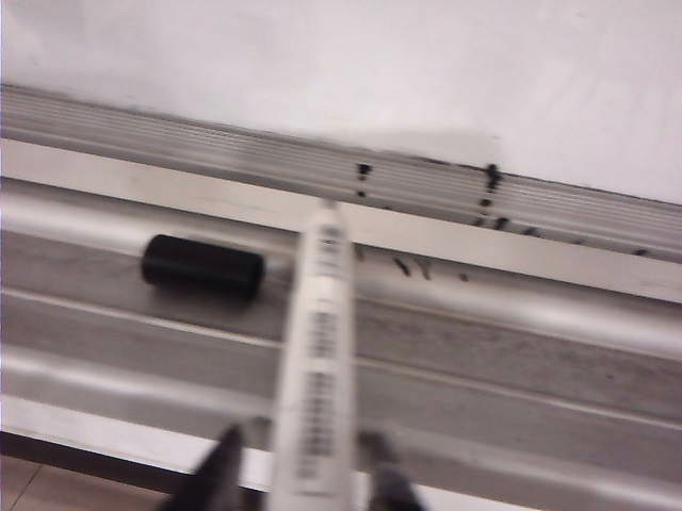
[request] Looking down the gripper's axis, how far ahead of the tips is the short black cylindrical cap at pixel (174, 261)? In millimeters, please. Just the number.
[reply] 53
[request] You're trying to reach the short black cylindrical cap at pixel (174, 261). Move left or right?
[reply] left
